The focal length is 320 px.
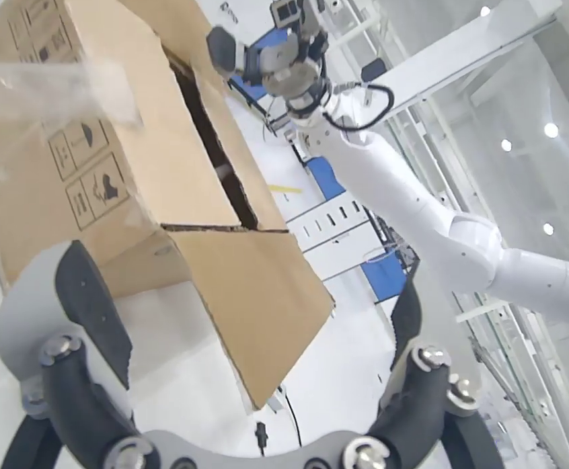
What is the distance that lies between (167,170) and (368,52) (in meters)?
7.683

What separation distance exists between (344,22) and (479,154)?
3.888 meters

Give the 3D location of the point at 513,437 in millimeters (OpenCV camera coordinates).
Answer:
(4946, 4388, 6855)

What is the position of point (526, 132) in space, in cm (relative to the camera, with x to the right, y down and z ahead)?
(453.6, -192.8, 634.2)

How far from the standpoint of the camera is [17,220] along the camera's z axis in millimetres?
224

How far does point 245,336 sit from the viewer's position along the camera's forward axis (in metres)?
0.213

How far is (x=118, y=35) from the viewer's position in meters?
0.253

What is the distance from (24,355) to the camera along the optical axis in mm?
70

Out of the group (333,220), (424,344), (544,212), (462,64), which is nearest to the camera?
(424,344)

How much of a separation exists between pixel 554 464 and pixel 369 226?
7.604 metres

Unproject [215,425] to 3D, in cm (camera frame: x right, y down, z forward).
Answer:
(-8.7, 24.6, 39.1)

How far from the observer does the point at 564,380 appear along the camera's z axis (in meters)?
6.525

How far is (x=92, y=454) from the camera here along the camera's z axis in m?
0.057

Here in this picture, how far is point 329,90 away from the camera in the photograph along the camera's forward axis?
1.465 ft

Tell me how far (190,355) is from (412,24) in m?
7.523

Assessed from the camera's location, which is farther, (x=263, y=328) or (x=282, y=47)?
(x=282, y=47)

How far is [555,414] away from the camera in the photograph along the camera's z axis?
6.574 meters

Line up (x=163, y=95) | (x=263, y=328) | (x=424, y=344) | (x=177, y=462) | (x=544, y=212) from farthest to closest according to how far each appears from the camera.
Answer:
1. (x=544, y=212)
2. (x=163, y=95)
3. (x=263, y=328)
4. (x=424, y=344)
5. (x=177, y=462)

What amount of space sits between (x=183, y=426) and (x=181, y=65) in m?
0.429

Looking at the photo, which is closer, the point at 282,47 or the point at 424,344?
the point at 424,344

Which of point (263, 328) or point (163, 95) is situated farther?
point (163, 95)

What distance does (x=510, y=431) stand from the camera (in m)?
6.895

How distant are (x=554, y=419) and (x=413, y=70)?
24.689 ft
